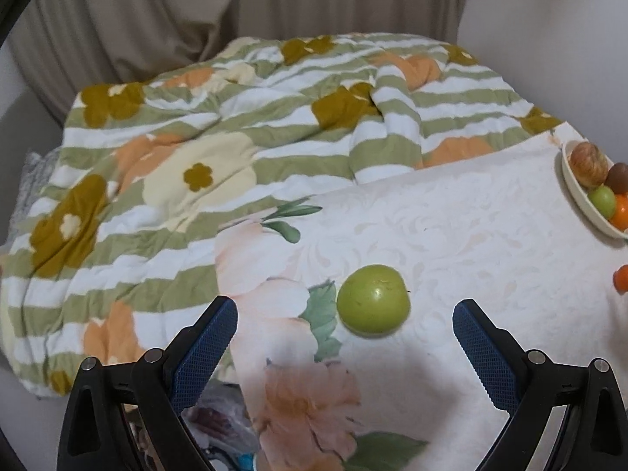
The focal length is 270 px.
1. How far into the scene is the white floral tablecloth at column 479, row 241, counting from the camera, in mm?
256 mm
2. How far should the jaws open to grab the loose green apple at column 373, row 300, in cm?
5.3 cm
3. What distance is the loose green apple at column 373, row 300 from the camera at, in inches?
7.1 in
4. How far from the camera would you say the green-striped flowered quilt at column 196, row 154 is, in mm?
514 mm
